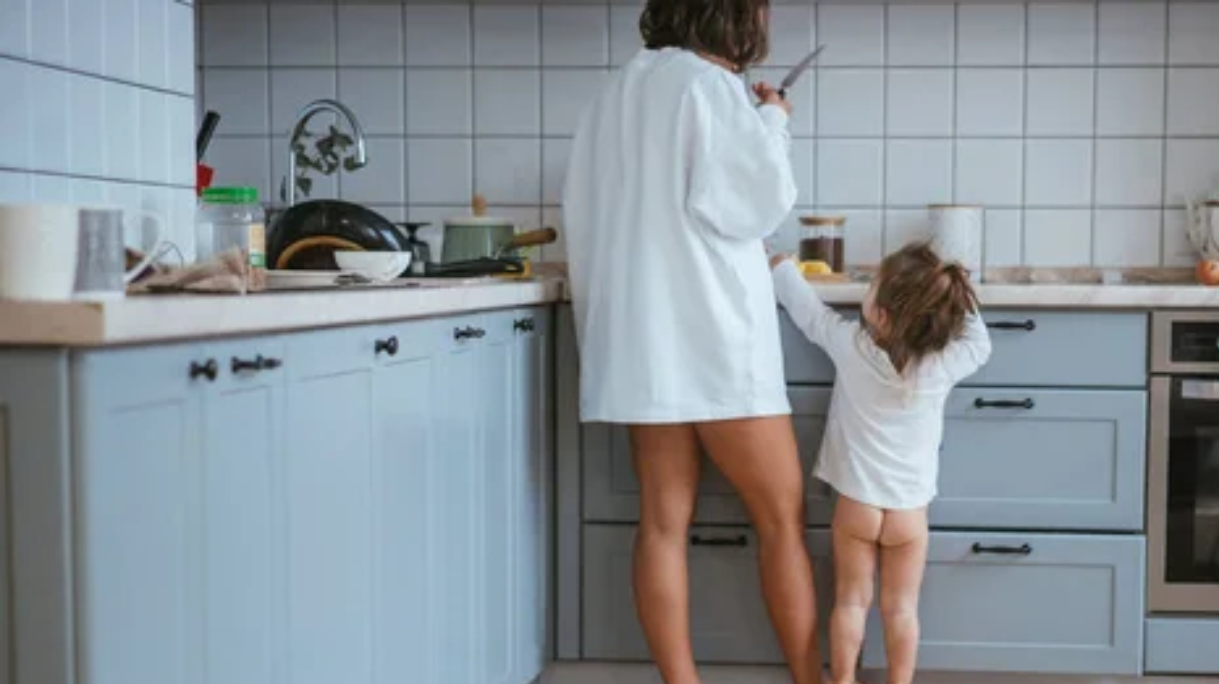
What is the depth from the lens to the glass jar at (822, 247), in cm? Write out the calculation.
Edges: (833, 215), (833, 272)
True size across the line of sight ≈ 12.4 cm
Size in the image = 272 - 215 = 57 px
Focal length ≈ 2060 px
Depth = focal length · true size / size in the image = 2060 · 12.4 / 57 = 448.1 cm
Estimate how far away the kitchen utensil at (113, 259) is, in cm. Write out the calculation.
Edges: (116, 209), (116, 297)
True size across the line of sight ≈ 9.0 cm
Size in the image = 297 - 209 = 88 px
Depth = focal length · true size / size in the image = 2060 · 9.0 / 88 = 210.7 cm
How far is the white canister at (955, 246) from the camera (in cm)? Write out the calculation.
Edges: (973, 205), (973, 280)
True size across the line of sight ≈ 16.3 cm
Size in the image = 280 - 205 = 75 px
Depth = focal length · true size / size in the image = 2060 · 16.3 / 75 = 447.7 cm
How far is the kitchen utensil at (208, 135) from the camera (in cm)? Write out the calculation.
Edges: (216, 110), (196, 160)
True size across the line of sight ≈ 10.9 cm
Size in the image = √((216 - 196)² + (160 - 110)²) = 54 px
Depth = focal length · true size / size in the image = 2060 · 10.9 / 54 = 415.8 cm
